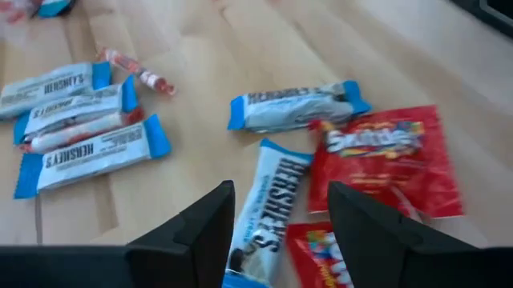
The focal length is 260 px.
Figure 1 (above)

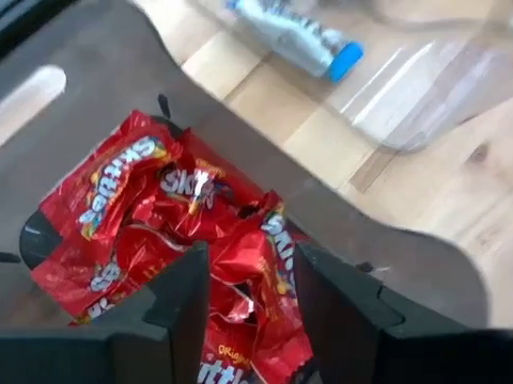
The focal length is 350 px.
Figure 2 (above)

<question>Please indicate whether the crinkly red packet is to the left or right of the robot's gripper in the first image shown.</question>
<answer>Right</answer>
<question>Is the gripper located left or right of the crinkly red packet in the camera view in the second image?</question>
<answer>Right</answer>
